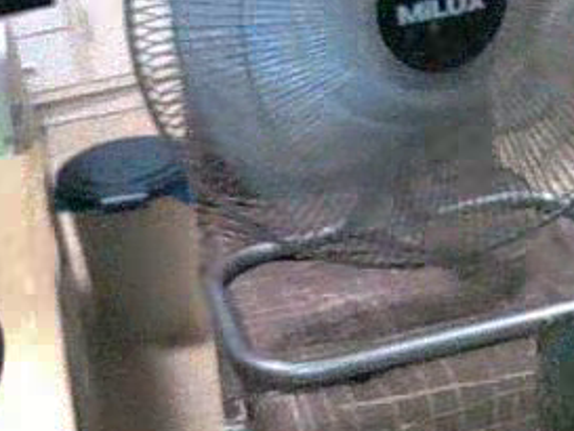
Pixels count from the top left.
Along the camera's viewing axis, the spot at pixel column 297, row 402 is 679 millimeters out.
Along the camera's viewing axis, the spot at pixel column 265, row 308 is 730 millimeters out.
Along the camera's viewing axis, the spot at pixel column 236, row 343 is 703 millimeters out.
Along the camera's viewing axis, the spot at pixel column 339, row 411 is 676 millimeters out.
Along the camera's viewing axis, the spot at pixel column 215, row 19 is 617 millimeters out.
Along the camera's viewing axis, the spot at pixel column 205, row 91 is 648 millimeters out.
